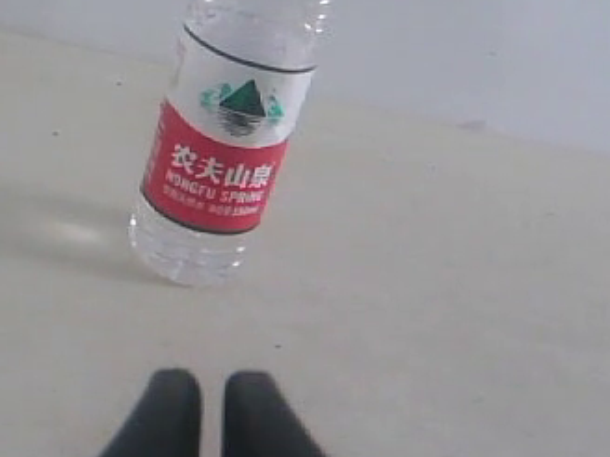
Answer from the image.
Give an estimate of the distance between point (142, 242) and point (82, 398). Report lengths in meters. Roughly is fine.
0.11 m.
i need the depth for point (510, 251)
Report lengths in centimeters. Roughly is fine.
61 cm.
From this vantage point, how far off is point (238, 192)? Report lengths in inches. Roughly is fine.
17 in.
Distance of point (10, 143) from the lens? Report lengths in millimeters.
524 mm.
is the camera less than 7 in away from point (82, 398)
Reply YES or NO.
NO.
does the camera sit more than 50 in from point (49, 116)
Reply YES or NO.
NO.
